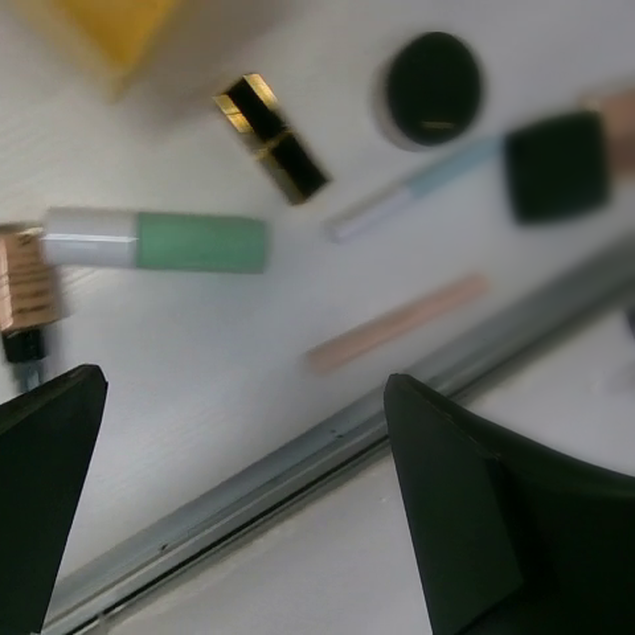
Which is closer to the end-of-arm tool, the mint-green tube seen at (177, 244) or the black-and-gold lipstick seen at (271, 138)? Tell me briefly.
Should be the mint-green tube.
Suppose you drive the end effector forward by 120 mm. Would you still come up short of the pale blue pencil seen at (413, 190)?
Yep.
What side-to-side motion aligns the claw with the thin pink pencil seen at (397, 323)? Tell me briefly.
Estimate: 91 mm right.
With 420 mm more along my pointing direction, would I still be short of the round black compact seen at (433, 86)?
Nope.
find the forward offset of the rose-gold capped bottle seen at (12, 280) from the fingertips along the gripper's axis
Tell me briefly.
91 mm forward.
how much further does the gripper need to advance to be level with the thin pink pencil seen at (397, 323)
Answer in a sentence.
That'd be 130 mm.
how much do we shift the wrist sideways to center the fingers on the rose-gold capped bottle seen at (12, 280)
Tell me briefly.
Best guess: 116 mm left.
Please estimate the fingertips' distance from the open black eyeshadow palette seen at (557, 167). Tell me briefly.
Around 290 mm, I'd say.
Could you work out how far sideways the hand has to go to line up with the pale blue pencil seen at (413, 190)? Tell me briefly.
Probably 97 mm right.
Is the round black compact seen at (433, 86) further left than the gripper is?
Nope.
